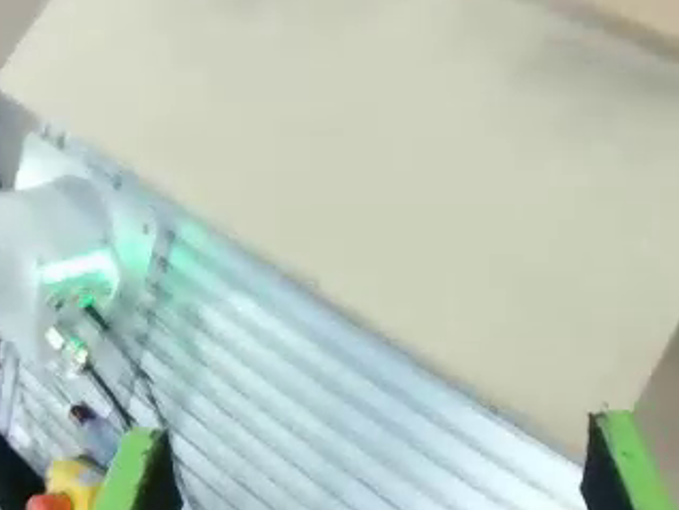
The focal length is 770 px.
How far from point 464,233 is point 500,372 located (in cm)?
4.9

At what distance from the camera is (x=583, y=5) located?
23.4cm

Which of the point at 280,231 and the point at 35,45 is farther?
the point at 35,45

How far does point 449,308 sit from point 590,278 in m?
0.05

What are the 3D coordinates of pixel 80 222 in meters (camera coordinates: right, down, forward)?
(-0.254, -0.030, 0.728)

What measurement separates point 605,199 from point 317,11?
14.4 cm

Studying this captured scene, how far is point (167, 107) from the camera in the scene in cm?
32.5

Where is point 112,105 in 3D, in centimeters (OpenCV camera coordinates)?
(-10.4, -6.8, 33.8)

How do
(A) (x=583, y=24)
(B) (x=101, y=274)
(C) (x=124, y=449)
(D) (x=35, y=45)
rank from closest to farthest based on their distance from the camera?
(C) (x=124, y=449)
(A) (x=583, y=24)
(D) (x=35, y=45)
(B) (x=101, y=274)

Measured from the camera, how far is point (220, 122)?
12.30 inches

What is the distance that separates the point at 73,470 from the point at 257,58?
2.090 ft

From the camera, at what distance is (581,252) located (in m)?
0.24

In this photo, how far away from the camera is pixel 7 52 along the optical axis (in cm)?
62.0

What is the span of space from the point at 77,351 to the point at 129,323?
0.197 ft

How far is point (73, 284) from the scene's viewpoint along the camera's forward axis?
0.72 m

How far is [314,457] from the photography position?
66.0 cm

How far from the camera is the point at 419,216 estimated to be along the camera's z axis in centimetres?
26.7

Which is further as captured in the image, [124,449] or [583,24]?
[583,24]

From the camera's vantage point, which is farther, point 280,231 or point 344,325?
point 344,325

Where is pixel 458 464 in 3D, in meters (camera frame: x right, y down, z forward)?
(0.092, 0.163, 0.582)

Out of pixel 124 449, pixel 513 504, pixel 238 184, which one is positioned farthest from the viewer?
pixel 513 504

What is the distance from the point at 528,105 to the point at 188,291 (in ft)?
1.65

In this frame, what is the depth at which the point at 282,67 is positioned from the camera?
30.8 cm
